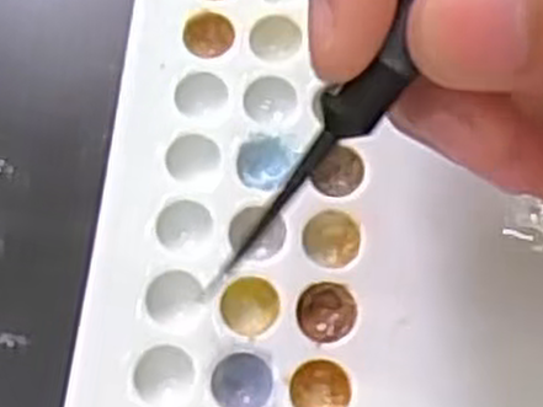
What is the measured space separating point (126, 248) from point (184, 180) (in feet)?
0.06

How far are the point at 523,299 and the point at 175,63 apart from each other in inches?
3.11

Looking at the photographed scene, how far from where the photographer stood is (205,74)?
19.0 cm

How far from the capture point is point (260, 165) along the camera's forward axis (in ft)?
0.60

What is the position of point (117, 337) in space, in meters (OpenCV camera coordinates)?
(-0.027, 0.023, 0.170)

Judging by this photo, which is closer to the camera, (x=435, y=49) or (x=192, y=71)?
(x=435, y=49)

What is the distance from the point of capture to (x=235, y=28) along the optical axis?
195 millimetres

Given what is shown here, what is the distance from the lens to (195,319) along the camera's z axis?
17.2 cm

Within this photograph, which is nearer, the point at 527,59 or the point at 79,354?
the point at 527,59

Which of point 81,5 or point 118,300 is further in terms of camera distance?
point 81,5

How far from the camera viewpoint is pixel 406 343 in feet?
0.56

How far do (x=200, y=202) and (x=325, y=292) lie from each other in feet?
0.09

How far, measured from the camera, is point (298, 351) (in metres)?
0.17

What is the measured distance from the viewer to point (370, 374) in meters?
0.17

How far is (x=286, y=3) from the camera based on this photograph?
0.20m

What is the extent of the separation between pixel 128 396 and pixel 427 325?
53 mm

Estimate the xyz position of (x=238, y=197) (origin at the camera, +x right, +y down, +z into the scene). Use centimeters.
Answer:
(-0.6, -0.1, 18.0)

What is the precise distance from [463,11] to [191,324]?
7.8cm

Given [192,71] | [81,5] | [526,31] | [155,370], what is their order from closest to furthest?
[526,31]
[155,370]
[192,71]
[81,5]

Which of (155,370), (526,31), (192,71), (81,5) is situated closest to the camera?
(526,31)

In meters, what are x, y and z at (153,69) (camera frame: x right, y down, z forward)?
(-0.023, -0.026, 0.189)

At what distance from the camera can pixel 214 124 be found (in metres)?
0.19
